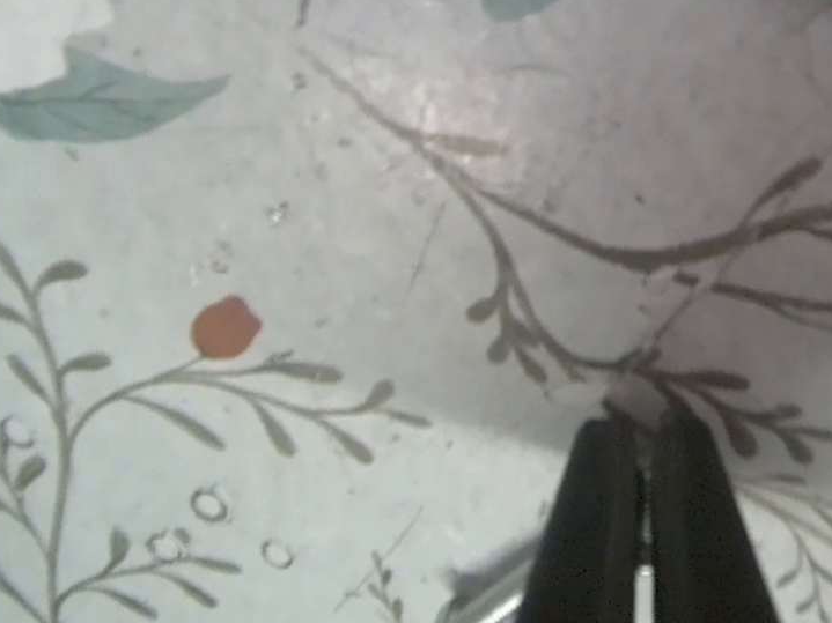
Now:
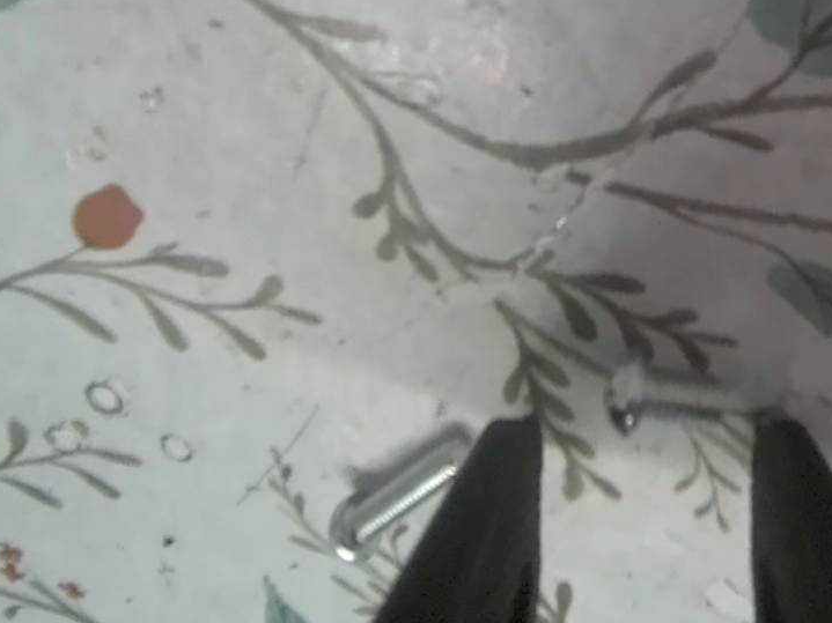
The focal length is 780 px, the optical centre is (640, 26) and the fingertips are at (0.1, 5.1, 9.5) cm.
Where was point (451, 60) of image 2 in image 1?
[568, 172]
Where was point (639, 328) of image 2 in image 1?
[743, 424]
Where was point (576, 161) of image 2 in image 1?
[685, 263]
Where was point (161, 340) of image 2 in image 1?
[270, 446]
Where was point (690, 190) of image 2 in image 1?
[795, 288]
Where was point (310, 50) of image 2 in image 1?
[433, 165]
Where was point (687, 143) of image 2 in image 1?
[793, 244]
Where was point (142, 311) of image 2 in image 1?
[253, 418]
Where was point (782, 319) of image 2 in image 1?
out of view
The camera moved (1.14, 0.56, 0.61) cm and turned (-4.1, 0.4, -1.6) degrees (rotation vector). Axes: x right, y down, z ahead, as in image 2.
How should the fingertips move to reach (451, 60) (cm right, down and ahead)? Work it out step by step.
Match in image 1: (568, 172)
Lens distortion: small
With the camera's turn undone = (568, 172) rotated by (4.1, -0.4, 1.6) degrees = (560, 113)
Parallax in x = 560 − 451 = 109 px
Pixels from centre = 560 − 640 = -80 px
Depth = (focal length × move right − pixels from centre × move ahead) / parallax = (780 × 1.14 − (-80) × 0.61) / 109 = (889.2 − (-48.8)) / 109 = 938 / 109 = 8.6 cm
Right of the camera = (x − centre x) × depth / focal length = (451 − 640) × 8.6 / 780 = -2.1 cm
Down from the camera = (y − centre y) × depth / focal length = (60 − 26) × 8.6 / 780 = 0.4 cm
From the fingertips = (right, down, depth) − fingertips = (-2.1, 0.4, 8.6) − (0.1, 5.1, 9.5) = (-2.2, -4.7, -0.9) cm
Between the fingers? no
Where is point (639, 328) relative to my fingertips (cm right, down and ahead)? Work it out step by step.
Match in image 1: (743, 424)
Lens distortion: small
With the camera's turn undone = (743, 424) rotated by (4.1, -0.4, 1.6) degrees = (724, 358)
Parallax in x = 724 − 639 = 85 px
Pixels from centre = 724 − 640 = 84 px
Depth = (focal length × move right − pixels from centre × move ahead) / parallax = (780 × 1.14 − 84 × 0.61) / 85 = (889.2 − 51.24) / 85 = 837.96 / 85 = 9.9 cm
Right of the camera ≈ 0.0 cm
Down from the camera ≈ 3.6 cm
From the fingertips = (right, down, depth) − fingertips = (0.0, 3.6, 9.9) − (0.1, 5.1, 9.5) = (-0.1, -1.5, 0.4) cm
Between the fingers? maybe
